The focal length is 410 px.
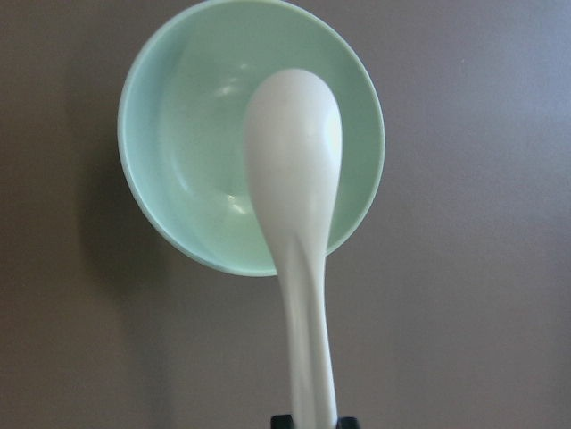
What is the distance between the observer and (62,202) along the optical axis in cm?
21.9

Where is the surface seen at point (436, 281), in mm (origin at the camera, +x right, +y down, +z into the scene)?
(113, 49, 312)

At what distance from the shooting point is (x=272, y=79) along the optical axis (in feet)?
0.556

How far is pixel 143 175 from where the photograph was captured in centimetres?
19.6

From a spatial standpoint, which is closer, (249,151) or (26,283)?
(249,151)

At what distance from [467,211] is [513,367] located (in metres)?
0.140

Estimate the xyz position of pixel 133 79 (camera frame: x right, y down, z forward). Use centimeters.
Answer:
(-6.7, -6.0, 18.2)

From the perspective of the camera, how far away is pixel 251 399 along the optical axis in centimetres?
26.1

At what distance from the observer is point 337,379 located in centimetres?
28.3

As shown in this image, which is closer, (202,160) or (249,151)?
(249,151)

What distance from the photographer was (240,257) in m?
0.216

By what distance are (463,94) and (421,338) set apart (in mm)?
186

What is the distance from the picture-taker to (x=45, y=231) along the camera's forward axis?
0.710 ft

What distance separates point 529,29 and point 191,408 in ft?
1.250

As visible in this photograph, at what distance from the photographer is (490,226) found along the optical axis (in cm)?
32.9

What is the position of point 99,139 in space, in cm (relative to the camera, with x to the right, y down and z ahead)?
(-10.1, -4.2, 22.4)

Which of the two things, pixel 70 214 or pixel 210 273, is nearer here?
pixel 70 214

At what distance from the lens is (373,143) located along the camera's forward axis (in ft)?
0.742

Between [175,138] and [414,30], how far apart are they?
0.189 m

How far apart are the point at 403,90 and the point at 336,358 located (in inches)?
7.58

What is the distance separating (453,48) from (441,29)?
0.057 feet
